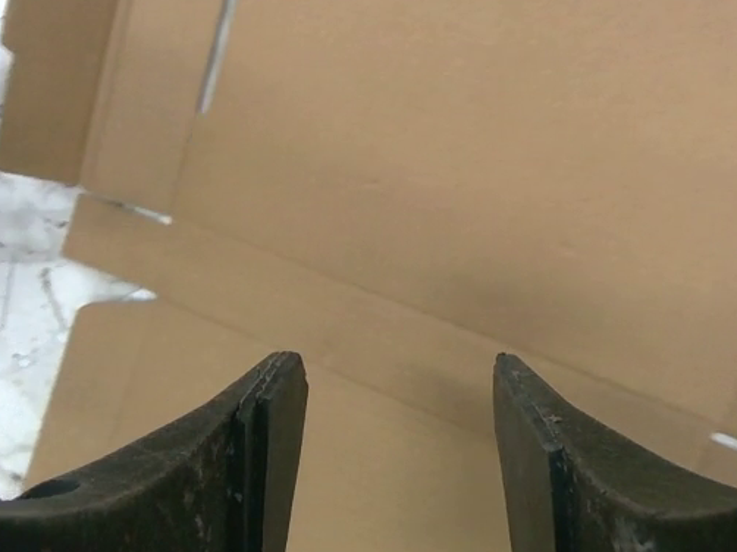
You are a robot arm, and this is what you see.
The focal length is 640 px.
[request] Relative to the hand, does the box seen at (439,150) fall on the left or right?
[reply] right
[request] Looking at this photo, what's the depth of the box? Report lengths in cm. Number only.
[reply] 20.7
